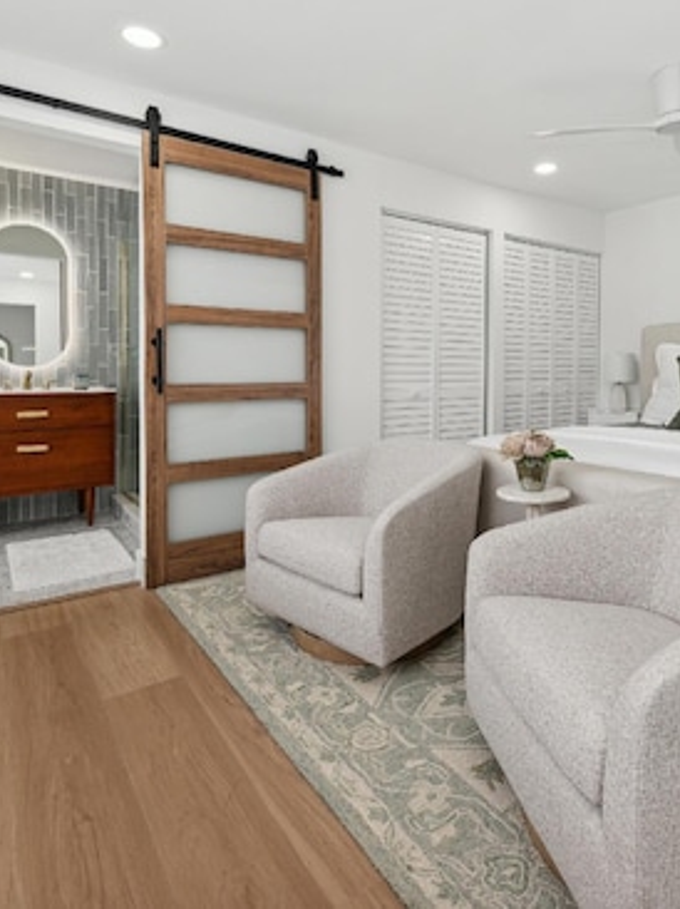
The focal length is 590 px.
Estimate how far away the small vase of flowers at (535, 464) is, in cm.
216.2
